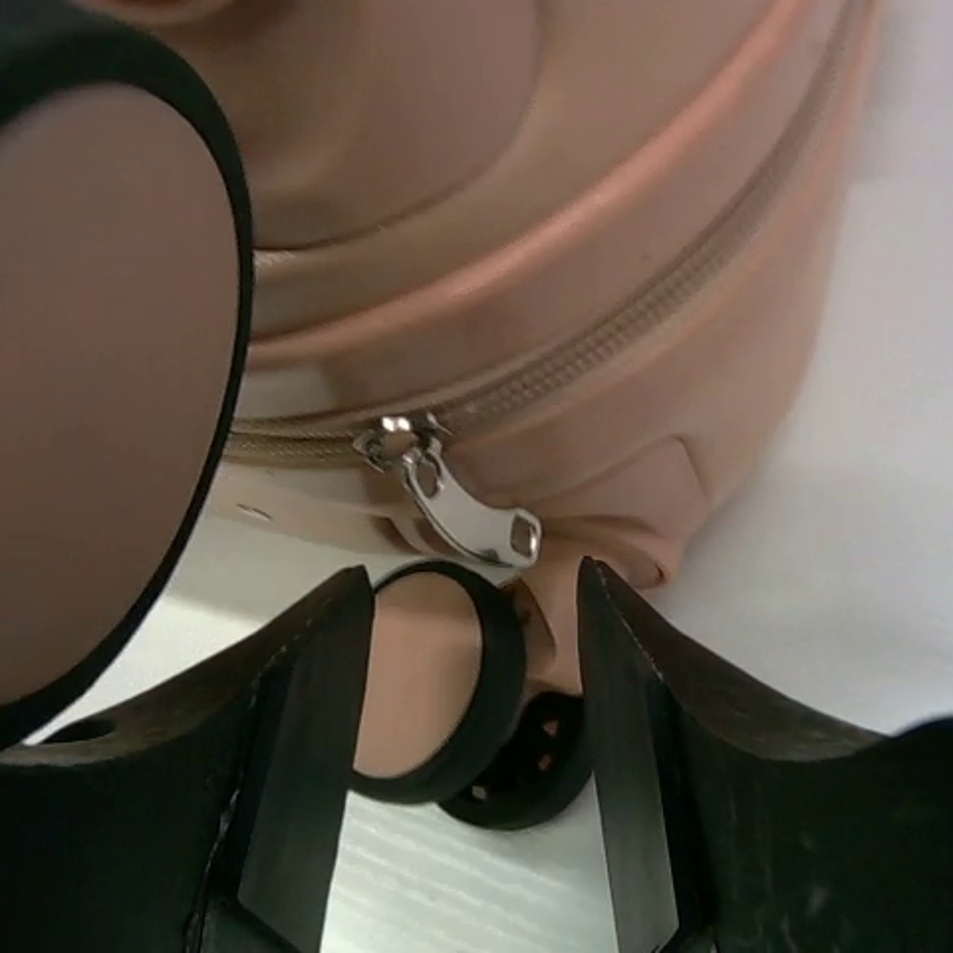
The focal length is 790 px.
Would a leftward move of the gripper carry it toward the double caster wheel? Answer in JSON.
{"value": false}
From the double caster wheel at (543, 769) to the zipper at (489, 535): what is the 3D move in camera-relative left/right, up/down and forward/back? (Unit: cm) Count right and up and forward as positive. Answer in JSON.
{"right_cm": -1.2, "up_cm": 5.9, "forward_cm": -3.8}
